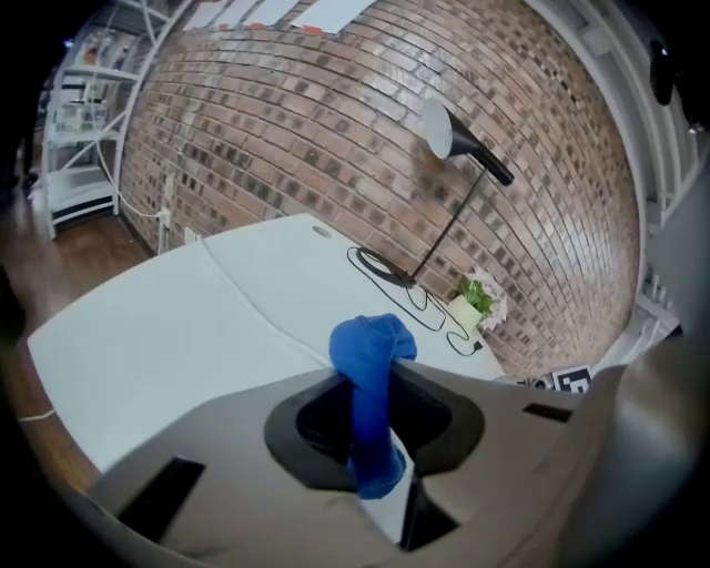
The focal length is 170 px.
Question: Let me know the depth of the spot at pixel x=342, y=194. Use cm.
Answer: 48.7 cm

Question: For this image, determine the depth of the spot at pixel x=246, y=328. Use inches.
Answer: 5.0 in

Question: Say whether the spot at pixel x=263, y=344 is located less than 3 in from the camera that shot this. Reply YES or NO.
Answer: NO

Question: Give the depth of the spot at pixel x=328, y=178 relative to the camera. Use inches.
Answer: 18.3 in

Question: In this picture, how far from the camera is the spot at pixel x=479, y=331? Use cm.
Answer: 69.6 cm

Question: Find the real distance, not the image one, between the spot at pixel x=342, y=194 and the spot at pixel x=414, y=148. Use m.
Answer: 0.263 m

